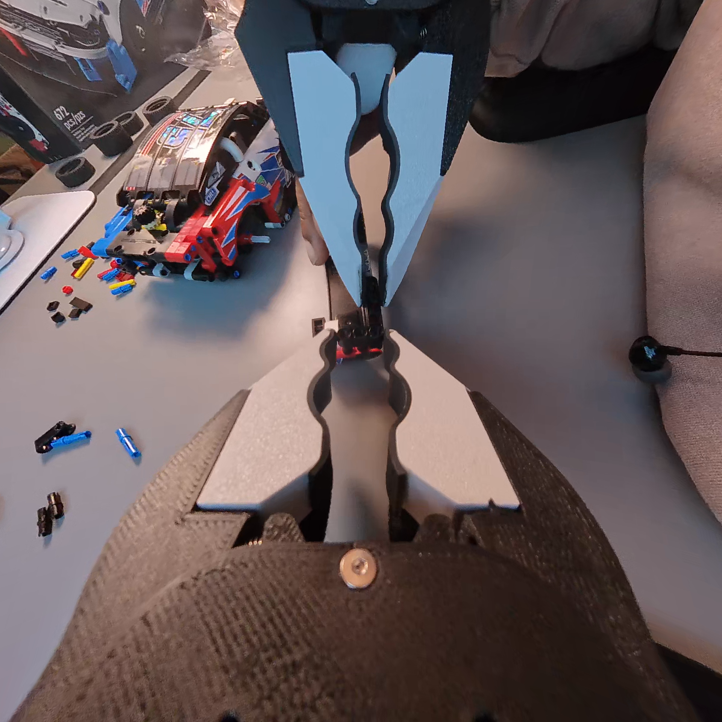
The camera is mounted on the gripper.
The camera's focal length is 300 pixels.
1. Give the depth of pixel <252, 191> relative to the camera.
Approximately 22.5 cm.
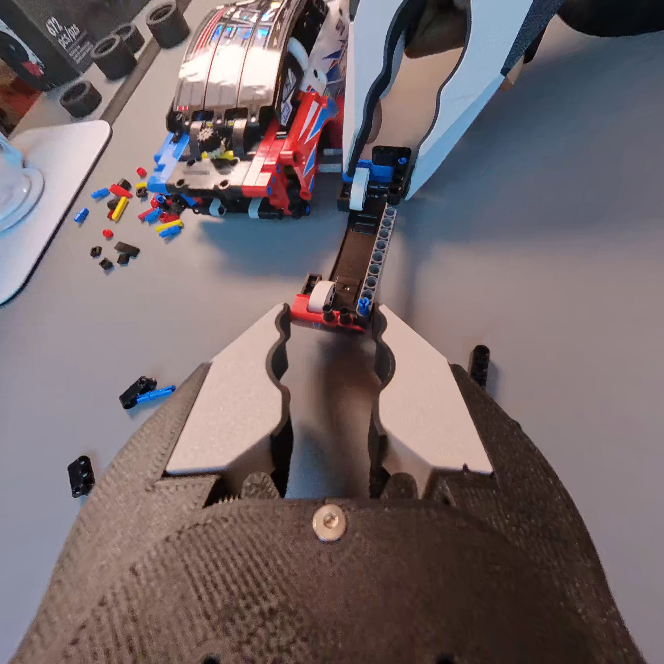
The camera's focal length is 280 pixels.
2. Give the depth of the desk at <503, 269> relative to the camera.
Approximately 15.7 cm.
